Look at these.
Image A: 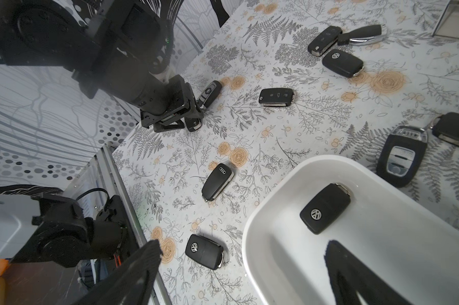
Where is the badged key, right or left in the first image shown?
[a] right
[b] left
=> a
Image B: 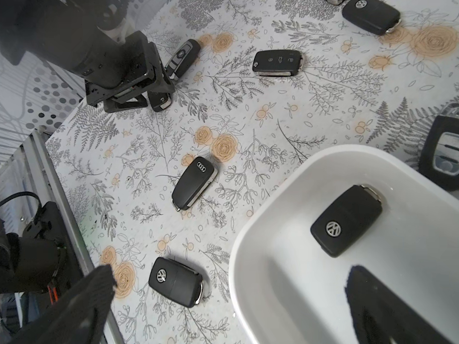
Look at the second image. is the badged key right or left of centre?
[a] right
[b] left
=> a
